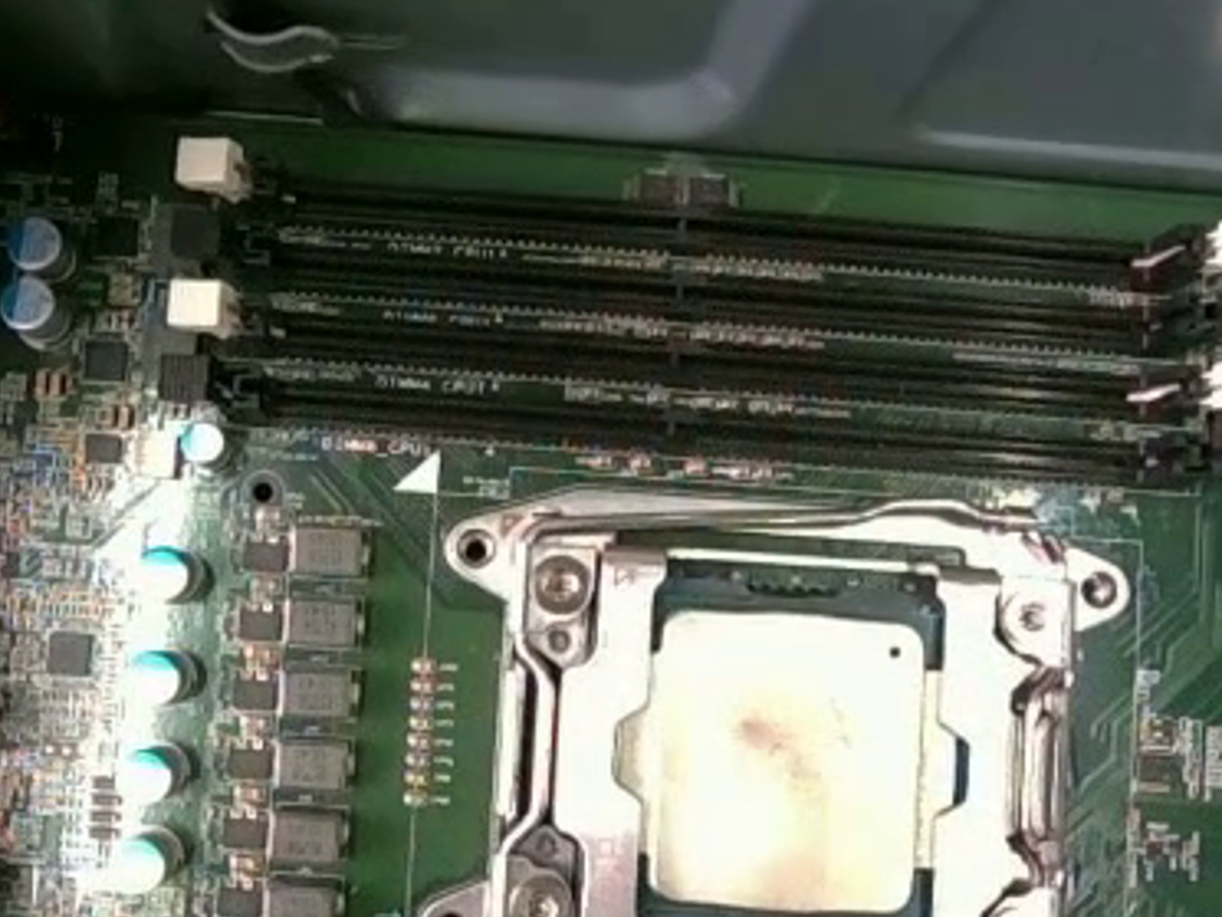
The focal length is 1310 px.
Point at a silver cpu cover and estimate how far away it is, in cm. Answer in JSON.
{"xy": [786, 718], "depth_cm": 18.6}
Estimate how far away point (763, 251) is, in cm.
19.4
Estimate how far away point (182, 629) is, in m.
0.193
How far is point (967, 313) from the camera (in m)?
0.195
